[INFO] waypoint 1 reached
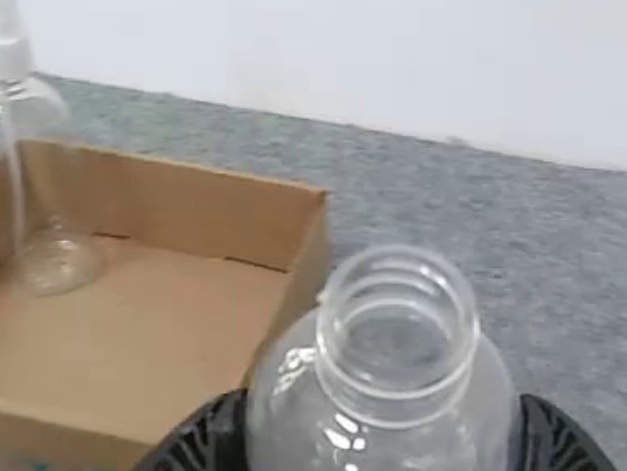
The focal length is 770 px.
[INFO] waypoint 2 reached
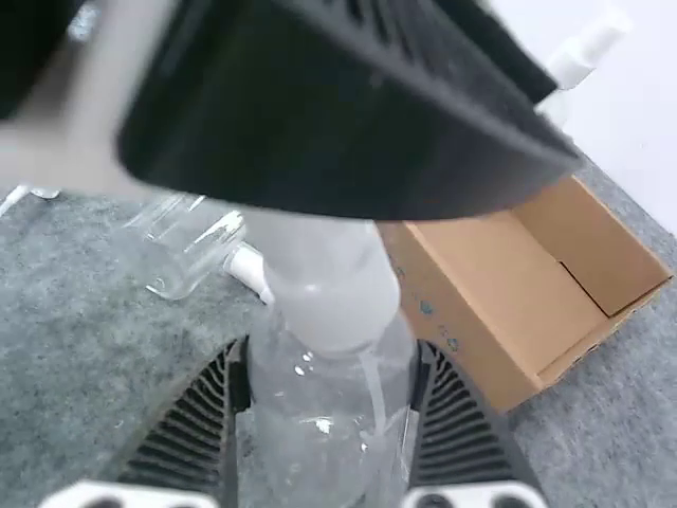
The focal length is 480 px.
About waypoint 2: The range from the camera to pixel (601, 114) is 0.448 m.
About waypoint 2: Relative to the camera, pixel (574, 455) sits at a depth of 0.262 m.
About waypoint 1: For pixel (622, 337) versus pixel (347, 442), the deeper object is pixel (622, 337).
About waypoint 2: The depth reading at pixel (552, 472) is 0.252 m.
